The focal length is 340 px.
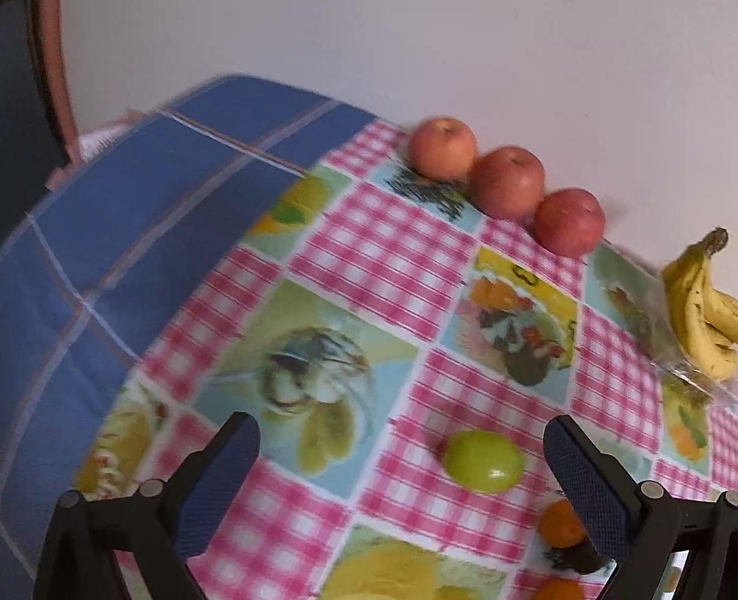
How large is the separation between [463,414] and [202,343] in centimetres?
18.2

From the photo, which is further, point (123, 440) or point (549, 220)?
point (549, 220)

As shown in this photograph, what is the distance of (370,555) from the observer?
16.0cm

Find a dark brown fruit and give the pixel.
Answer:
(581, 558)

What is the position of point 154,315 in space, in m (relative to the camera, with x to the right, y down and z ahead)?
(-0.157, 0.009, 0.215)

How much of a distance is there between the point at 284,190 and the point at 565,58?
0.315 metres

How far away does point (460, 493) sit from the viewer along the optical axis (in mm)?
187

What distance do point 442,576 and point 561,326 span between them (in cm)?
22.1

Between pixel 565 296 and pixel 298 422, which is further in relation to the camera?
pixel 565 296

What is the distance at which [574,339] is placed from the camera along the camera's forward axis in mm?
259

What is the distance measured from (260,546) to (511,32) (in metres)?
0.479

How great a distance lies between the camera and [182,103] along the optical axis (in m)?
0.366

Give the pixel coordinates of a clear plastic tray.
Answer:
[684, 368]

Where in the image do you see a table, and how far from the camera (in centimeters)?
(404,279), 26.1 centimeters

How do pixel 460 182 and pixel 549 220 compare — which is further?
pixel 460 182

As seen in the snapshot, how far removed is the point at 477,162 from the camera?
1.013ft

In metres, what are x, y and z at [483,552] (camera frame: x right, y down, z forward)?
(0.070, 0.161, 0.167)

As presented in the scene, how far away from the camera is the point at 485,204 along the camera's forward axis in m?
0.313

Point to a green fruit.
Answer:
[484, 460]

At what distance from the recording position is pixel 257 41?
0.374 metres

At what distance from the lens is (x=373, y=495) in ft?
0.593

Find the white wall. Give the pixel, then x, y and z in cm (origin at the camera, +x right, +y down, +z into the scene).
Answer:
(447, 22), at (7.6, -30.3, 27.4)
